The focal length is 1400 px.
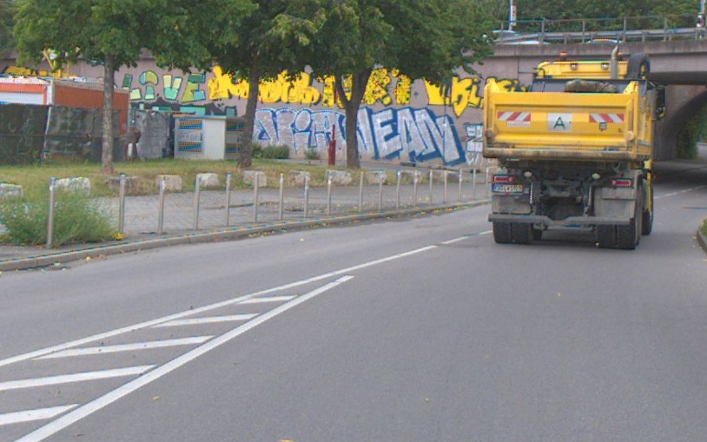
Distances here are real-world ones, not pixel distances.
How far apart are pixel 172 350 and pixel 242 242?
12119 millimetres

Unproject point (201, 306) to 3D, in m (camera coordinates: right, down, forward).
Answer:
(-1.48, 0.80, 13.69)

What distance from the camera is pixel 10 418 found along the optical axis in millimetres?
7803

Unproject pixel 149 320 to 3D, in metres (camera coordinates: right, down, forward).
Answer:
(-1.80, 0.84, 12.44)

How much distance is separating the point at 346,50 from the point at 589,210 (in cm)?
1979

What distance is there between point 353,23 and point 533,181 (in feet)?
61.4

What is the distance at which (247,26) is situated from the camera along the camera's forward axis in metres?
43.2

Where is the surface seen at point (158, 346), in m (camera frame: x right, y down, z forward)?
(-1.51, 0.92, 10.94)

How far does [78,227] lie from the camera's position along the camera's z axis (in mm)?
19314

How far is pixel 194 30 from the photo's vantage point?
36711 millimetres

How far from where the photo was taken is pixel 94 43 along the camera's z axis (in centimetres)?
3747

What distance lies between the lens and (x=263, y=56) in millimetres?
43509

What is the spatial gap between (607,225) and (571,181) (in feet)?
3.02

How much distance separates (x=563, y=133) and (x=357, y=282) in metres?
7.52

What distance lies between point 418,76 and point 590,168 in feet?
97.2

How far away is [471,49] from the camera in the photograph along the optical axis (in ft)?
168

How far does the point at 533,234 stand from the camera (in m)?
24.7

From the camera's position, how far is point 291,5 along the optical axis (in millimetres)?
41339
